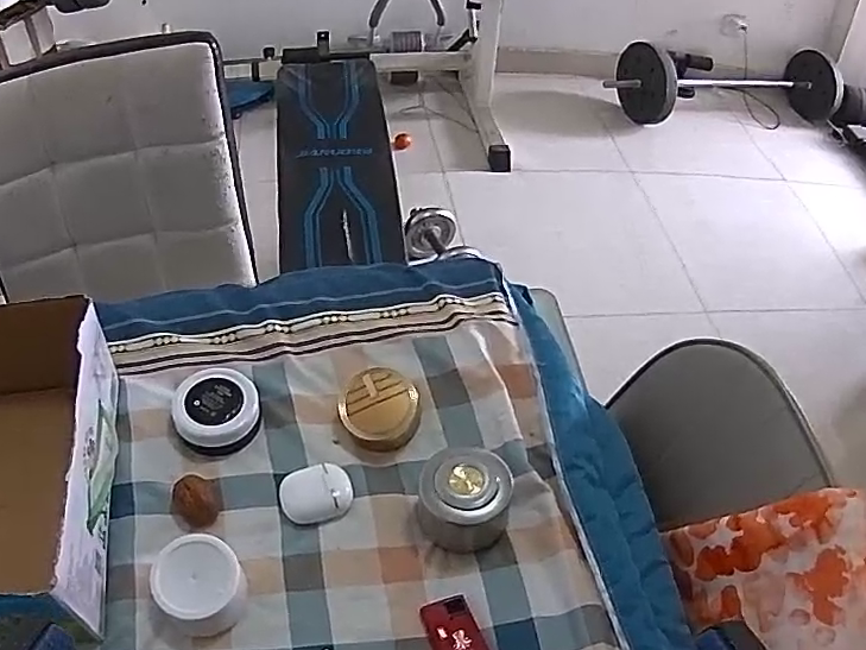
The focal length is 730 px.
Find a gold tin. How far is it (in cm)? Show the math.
Position in the image: (380, 409)
Endpoints: (380, 366), (380, 453)
Size in the image = 453 - 366 = 87 px
Physical size ≈ 7.2 cm
Distance from the camera = focal length · physical size / size in the image = 730 · 7.2 / 87 = 60.4 cm
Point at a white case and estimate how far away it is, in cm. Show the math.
Position in the image: (317, 493)
Endpoints: (279, 507), (352, 483)
Size in the image = √((352 - 279)² + (507 - 483)²) = 77 px
Physical size ≈ 5.8 cm
Distance from the camera = focal length · physical size / size in the image = 730 · 5.8 / 77 = 55.0 cm
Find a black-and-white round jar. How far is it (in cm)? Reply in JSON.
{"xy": [217, 409], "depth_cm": 58.5}
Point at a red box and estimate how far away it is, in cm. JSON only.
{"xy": [459, 642], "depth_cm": 49.1}
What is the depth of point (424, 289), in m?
0.652
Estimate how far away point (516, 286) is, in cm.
66.7
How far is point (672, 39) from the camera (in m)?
2.246
